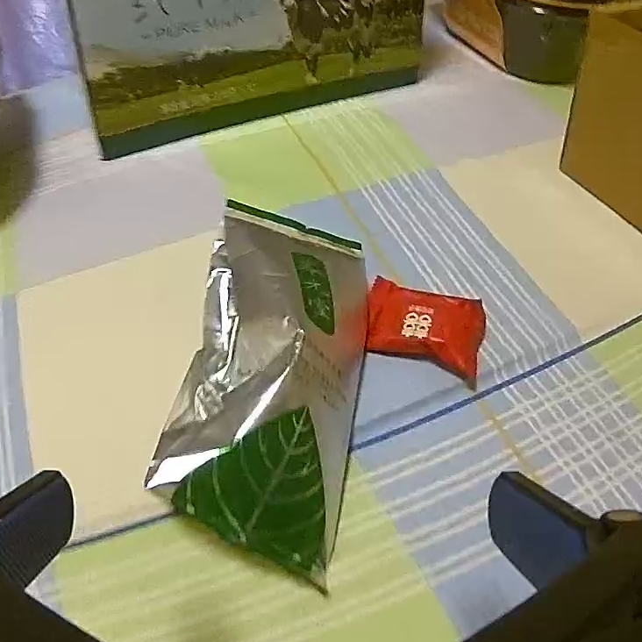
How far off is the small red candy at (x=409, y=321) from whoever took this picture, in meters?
0.325 m from the camera.

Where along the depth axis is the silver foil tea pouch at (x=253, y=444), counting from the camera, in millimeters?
It's roughly 254 mm from the lens.

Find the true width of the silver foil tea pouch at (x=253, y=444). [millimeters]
Just about 79 mm.

